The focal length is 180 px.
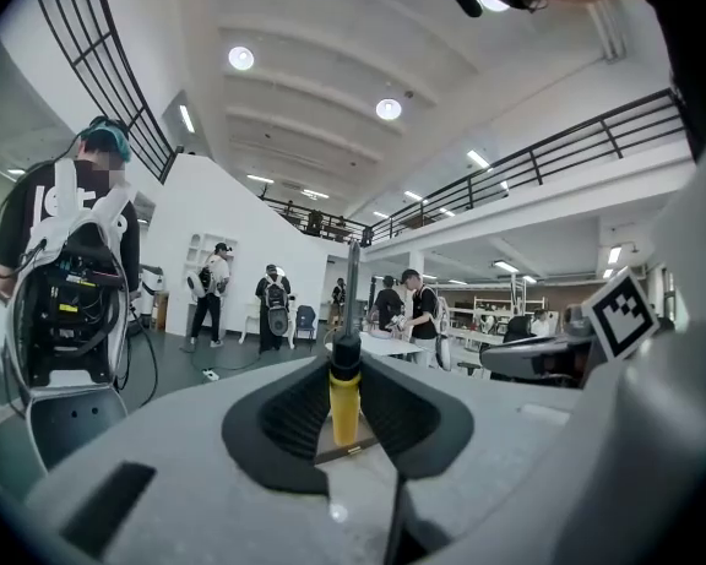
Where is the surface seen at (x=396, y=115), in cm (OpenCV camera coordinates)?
(97.5, -350.1, 299.4)

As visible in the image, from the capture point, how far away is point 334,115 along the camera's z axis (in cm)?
429.9

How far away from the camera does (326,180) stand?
23.816 ft

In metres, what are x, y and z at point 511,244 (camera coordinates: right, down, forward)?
(3.683, -0.804, 3.507)

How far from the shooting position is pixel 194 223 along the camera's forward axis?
9.220ft

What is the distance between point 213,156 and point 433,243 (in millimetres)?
7188

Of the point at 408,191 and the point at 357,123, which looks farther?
the point at 408,191

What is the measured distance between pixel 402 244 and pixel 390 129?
3870 millimetres

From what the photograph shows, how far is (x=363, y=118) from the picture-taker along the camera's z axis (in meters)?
4.373

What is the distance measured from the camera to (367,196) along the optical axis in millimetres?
6966

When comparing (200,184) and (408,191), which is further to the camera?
(408,191)

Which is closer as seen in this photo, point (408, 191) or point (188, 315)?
point (188, 315)

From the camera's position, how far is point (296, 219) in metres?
5.471

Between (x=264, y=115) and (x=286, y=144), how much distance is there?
4.223 ft

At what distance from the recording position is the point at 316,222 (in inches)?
229.61

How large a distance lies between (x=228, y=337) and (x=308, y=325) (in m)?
1.589

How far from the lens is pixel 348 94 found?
11.874ft
